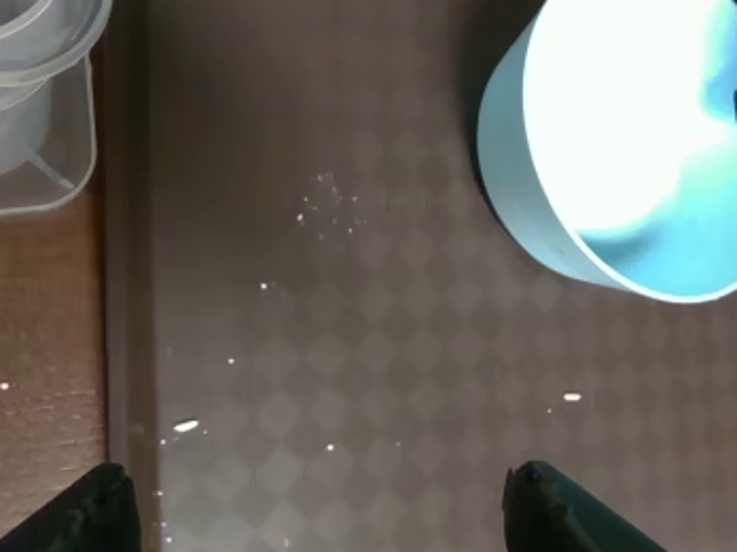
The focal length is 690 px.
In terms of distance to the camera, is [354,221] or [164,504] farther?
[354,221]

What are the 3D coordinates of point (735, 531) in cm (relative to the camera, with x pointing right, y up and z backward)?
(15.0, -10.5, -29.6)

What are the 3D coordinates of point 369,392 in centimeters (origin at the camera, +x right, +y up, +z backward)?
(0.0, -3.9, -23.5)

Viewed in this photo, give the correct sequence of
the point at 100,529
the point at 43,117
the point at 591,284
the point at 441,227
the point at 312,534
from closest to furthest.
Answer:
the point at 100,529 → the point at 43,117 → the point at 312,534 → the point at 441,227 → the point at 591,284

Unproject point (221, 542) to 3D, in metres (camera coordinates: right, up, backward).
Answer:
(-0.045, -0.082, -0.210)

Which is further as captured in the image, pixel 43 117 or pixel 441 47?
pixel 441 47

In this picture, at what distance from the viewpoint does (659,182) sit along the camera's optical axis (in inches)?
10.98

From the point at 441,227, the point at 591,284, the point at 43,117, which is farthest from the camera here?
the point at 591,284

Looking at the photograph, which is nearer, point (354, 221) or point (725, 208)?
point (354, 221)

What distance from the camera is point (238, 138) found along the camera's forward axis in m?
0.223

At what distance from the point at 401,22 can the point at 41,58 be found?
0.563 feet

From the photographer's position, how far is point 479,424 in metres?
0.251

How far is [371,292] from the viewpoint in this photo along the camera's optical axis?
238mm

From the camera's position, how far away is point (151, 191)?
210 mm

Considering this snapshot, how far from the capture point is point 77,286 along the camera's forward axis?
20.1 centimetres

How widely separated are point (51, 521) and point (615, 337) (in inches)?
9.67

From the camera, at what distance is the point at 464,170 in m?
0.258

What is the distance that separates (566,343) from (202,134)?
6.16 inches

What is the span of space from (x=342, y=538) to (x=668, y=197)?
179 mm

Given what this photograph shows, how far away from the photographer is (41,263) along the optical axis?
19.7cm

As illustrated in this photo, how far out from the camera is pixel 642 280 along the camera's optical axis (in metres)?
0.253

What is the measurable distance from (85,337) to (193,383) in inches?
1.39

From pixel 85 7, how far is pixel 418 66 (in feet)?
0.536
